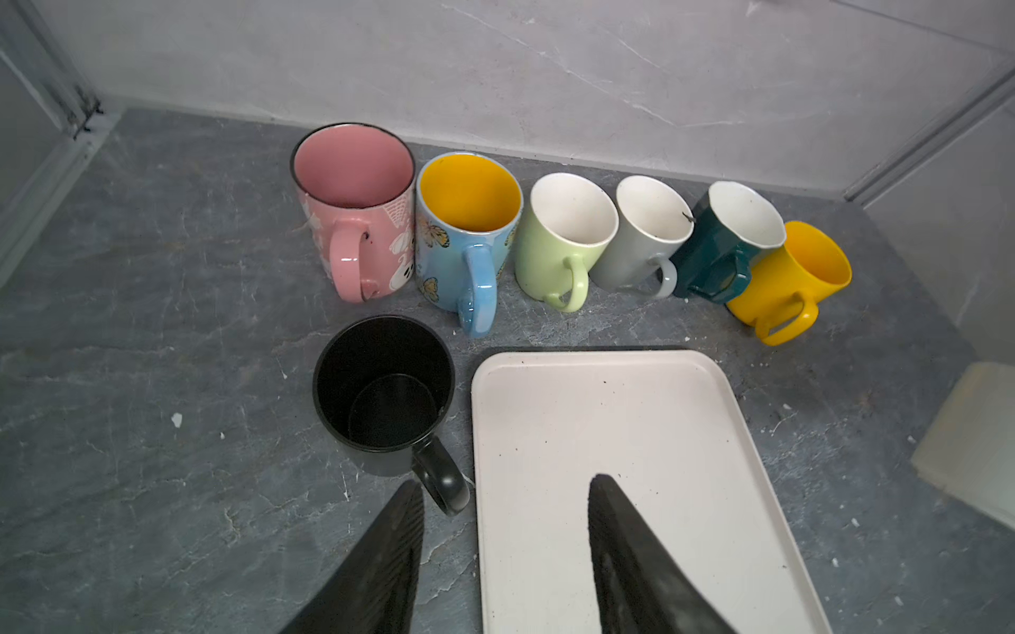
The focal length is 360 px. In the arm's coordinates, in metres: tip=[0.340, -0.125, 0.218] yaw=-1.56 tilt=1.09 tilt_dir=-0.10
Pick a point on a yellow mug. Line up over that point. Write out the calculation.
Yellow mug: pixel (784, 302)
Spot straight below the gripper: (445, 546)
Gap right in the picture ≈ 0.335 m
Gap up in the picture ≈ 0.201 m
Picture right, in the arm's axes = (cos(yaw), sin(yaw)) = (cos(-1.56), sin(-1.56)) = (0.011, -1.000)
Picture up, in the arm's axes = (-sin(yaw), cos(yaw)) = (1.000, 0.011)
Move = gap right * picture right + gap up * picture up = 0.335 * (0.011, -1.000) + 0.201 * (1.000, 0.011) = (0.205, -0.333) m
Goal = tip + move = (0.340, -0.125) + (0.205, -0.333) = (0.545, -0.458) m
Length of the move = sqrt(0.205^2 + (-0.333)^2) = 0.391 m
Lined up already (within 0.02 m)? 0.391 >= 0.02, so no
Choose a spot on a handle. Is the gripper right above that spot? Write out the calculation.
Handle: pixel (435, 467)
Spot straight below the gripper: (445, 546)
Gap right in the picture ≈ -0.015 m
Gap up in the picture ≈ 0.034 m
Picture right, in the arm's axes = (cos(yaw), sin(yaw)) = (cos(-1.56), sin(-1.56)) = (0.011, -1.000)
Picture up, in the arm's axes = (-sin(yaw), cos(yaw)) = (1.000, 0.011)
Move = gap right * picture right + gap up * picture up = -0.015 * (0.011, -1.000) + 0.034 * (1.000, 0.011) = (0.034, 0.015) m
Goal = tip + move = (0.340, -0.125) + (0.034, 0.015) = (0.374, -0.110) m
Length of the move = sqrt(0.034^2 + 0.015^2) = 0.037 m
Lined up (within 0.02 m)? 0.037 >= 0.02, so no
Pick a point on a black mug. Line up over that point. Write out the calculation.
Black mug: pixel (386, 368)
Spot straight below the gripper: (445, 546)
Gap right in the picture ≈ -0.061 m
Gap up in the picture ≈ 0.114 m
Picture right, in the arm's axes = (cos(yaw), sin(yaw)) = (cos(-1.56), sin(-1.56)) = (0.011, -1.000)
Picture up, in the arm's axes = (-sin(yaw), cos(yaw)) = (1.000, 0.011)
Move = gap right * picture right + gap up * picture up = -0.061 * (0.011, -1.000) + 0.114 * (1.000, 0.011) = (0.113, 0.062) m
Goal = tip + move = (0.340, -0.125) + (0.113, 0.062) = (0.453, -0.063) m
Length of the move = sqrt(0.113^2 + 0.062^2) = 0.129 m
Lined up already (within 0.02 m)? 0.129 >= 0.02, so no
